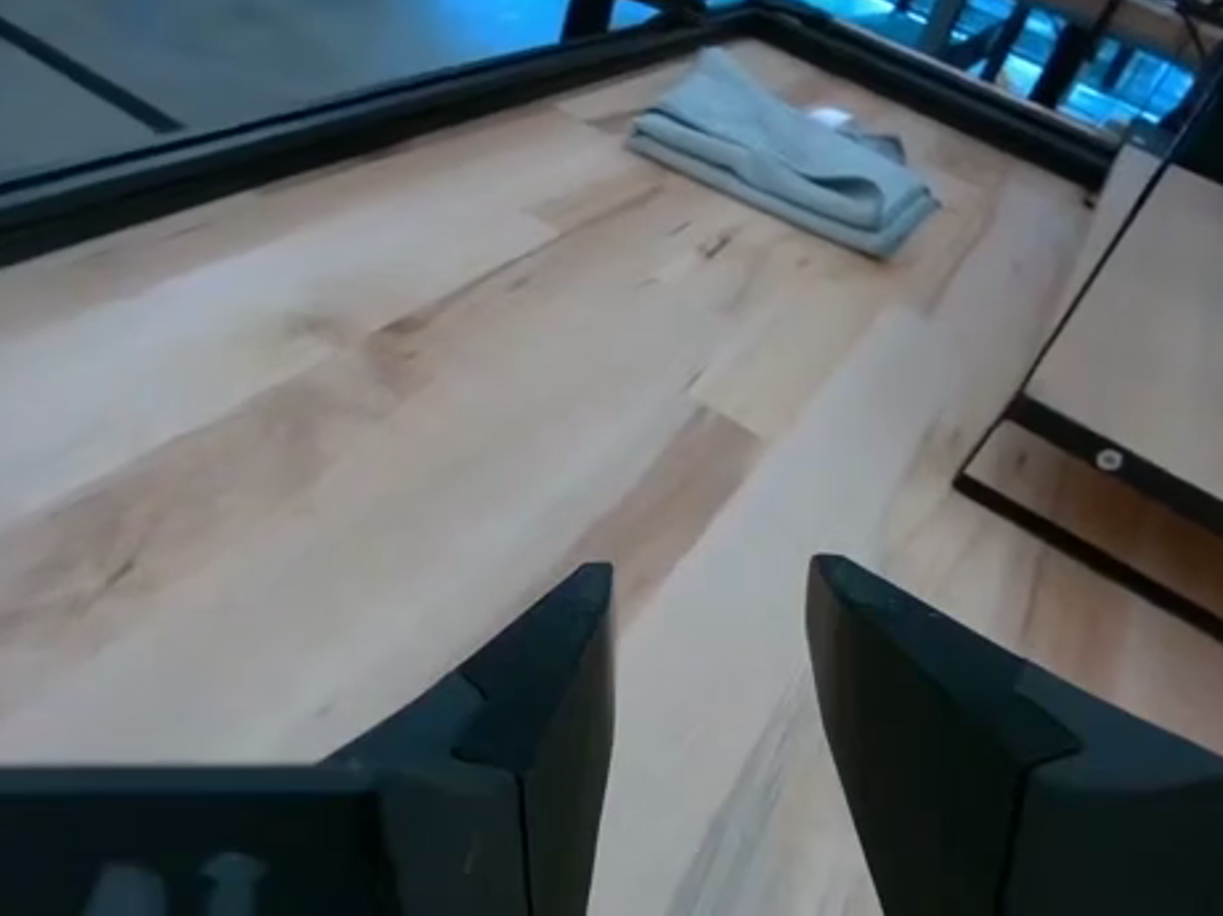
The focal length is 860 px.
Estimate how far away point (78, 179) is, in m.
0.291
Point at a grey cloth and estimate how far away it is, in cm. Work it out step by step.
Pixel: (717, 131)
Opposite edges: (668, 94), (907, 231)
Size in the image = √((907 - 668)² + (231 - 94)²) = 275 px
True size ≈ 15.5 cm
Distance from the camera = focal length × true size / size in the image = 860 × 15.5 / 275 = 48.5 cm
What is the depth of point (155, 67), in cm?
223.4
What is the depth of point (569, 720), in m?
0.071
